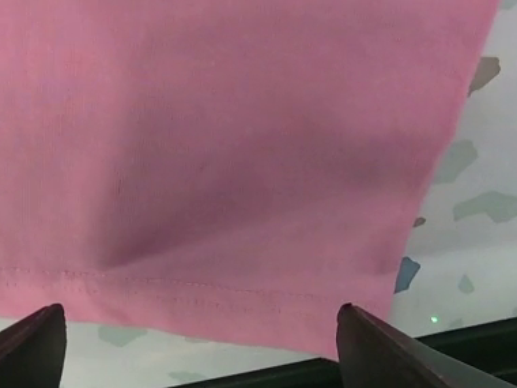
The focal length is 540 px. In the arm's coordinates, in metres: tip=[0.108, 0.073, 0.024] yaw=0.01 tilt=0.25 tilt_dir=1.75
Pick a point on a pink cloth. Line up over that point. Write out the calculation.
Pink cloth: at (177, 125)
Where the gripper would land: (204, 269)
Offset right in the image ≈ -0.007 m
Offset up in the image ≈ 0.048 m
Image right, in the arm's axes = (cos(yaw), sin(yaw)) = (cos(0.01), sin(0.01)) = (1.000, 0.010)
Image up, in the arm's axes = (-sin(yaw), cos(yaw)) = (-0.010, 1.000)
Move = offset right · image right + offset up · image up = -0.007 · (1.000, 0.010) + 0.048 · (-0.010, 1.000) = (-0.007, 0.048) m
Target = tip + move = (0.108, 0.073) + (-0.007, 0.048) = (0.101, 0.121) m
Length of the move = √((-0.007)² + 0.048²) = 0.049 m
Lined up to begin with (within 0.02 m)? 0.049 ≥ 0.02, so no
